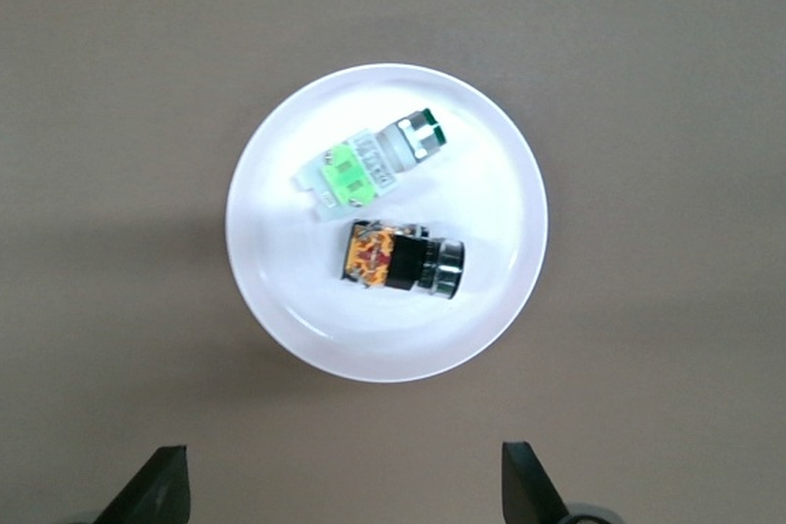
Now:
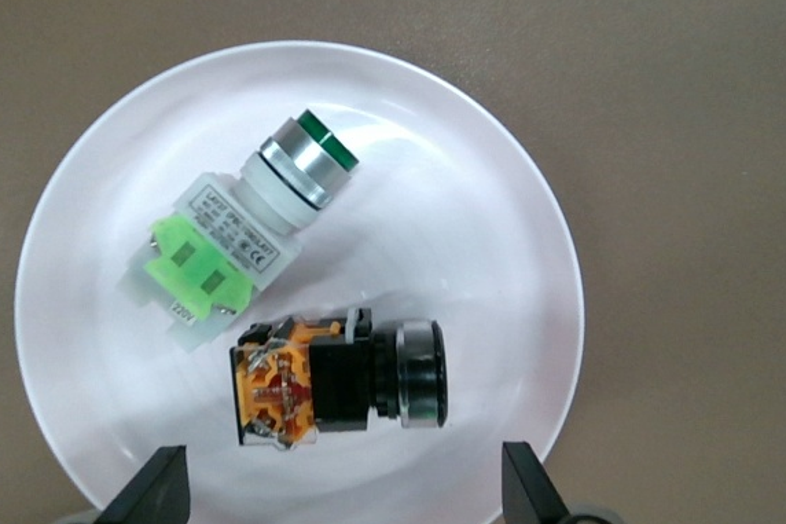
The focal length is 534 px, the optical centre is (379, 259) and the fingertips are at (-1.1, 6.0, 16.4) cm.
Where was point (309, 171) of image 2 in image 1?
[421, 140]
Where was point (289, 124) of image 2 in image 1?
[417, 112]
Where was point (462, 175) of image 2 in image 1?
[497, 166]
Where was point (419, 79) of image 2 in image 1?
[489, 106]
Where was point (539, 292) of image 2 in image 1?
[519, 244]
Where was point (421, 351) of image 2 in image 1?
[452, 255]
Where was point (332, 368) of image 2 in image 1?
[404, 250]
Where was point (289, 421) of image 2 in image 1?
[371, 273]
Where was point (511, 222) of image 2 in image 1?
[516, 201]
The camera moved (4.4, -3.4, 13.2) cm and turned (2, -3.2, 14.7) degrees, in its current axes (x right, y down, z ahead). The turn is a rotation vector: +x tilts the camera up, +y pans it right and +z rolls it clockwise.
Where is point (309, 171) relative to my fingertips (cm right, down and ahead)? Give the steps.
Match in image 1: (421, 140)
Lens distortion: small
Corrected for the turn = (421, 140) rotated by (-2, 3.2, -14.7) degrees = (421, 148)
Disparity in x = 421 − 309 = 112 px
Pixels from centre = 421 − 379 = 42 px
Depth = (focal length × move right − pixels from centre × move ahead) ÷ disparity = (534 × 4.4 − 42 × 13.2) ÷ 112 = (2349.6 − 554.4) ÷ 112 = 1795.2 ÷ 112 = 16.0 cm
Right of the camera = (x − centre x) × depth ÷ focal length = (309 − 379) × 16.0 ÷ 534 = -2.1 cm
Down from the camera = (y − centre y) × depth ÷ focal length = (171 − 259) × 16.0 ÷ 534 = -2.6 cm
Offset = (right, down, depth) − fingertips = (-2.1, -2.6, 16.0) − (-1.1, 6.0, 16.4) = (-1.0, -8.6, -0.4) cm
Is that point where the fingertips would close? no
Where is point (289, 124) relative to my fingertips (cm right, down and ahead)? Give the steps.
Match in image 1: (417, 112)
Lens distortion: small
Corrected for the turn = (417, 112) rotated by (-2, 3.2, -14.7) degrees = (410, 123)
Disparity in x = 410 − 289 = 121 px
Pixels from centre = 410 − 379 = 31 px
Depth = (focal length × move right − pixels from centre × move ahead) ÷ disparity = (534 × 4.4 − 31 × 13.2) ÷ 121 = (2349.6 − 409.2) ÷ 121 = 1940.4 ÷ 121 = 16.0 cm
Right of the camera = (x − centre x) × depth ÷ focal length = (289 − 379) × 16.0 ÷ 534 = -2.7 cm
Down from the camera = (y − centre y) × depth ÷ focal length = (124 − 259) × 16.0 ÷ 534 = -4.0 cm
Offset = (right, down, depth) − fingertips = (-2.7, -4.0, 16.0) − (-1.1, 6.0, 16.4) = (-1.6, -10.0, -0.4) cm
Is that point where the fingertips would close? no
